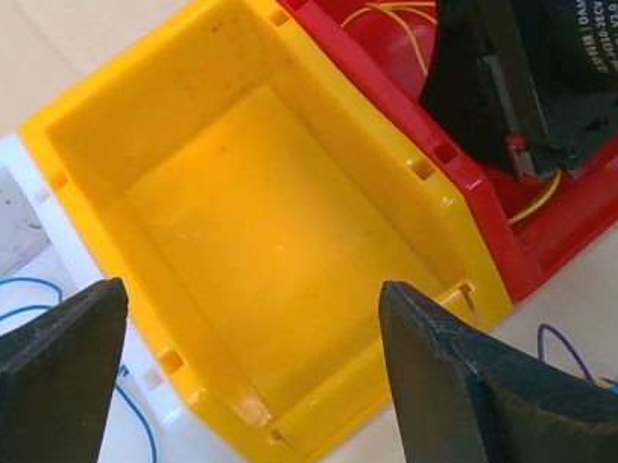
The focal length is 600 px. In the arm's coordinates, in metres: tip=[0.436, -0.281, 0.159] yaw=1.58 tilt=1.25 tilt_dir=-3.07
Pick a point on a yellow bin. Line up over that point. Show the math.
Yellow bin: pixel (228, 179)
Where the gripper would land: (318, 360)
Offset right in the picture ~ -0.043 m
Offset up in the picture ~ 0.092 m
Picture right, in the arm's axes = (cos(yaw), sin(yaw)) = (cos(1.58), sin(1.58)) = (-0.009, 1.000)
Picture up, in the arm's axes = (-sin(yaw), cos(yaw)) = (-1.000, -0.009)
Move = offset right * picture right + offset up * picture up = -0.043 * (-0.009, 1.000) + 0.092 * (-1.000, -0.009) = (-0.092, -0.044) m
New position = tip + move = (0.436, -0.281) + (-0.092, -0.044) = (0.344, -0.325) m
Distance to move = sqrt((-0.092)**2 + (-0.044)**2) = 0.102 m
Lined up before moving (within 0.02 m)? 0.102 >= 0.02, so no
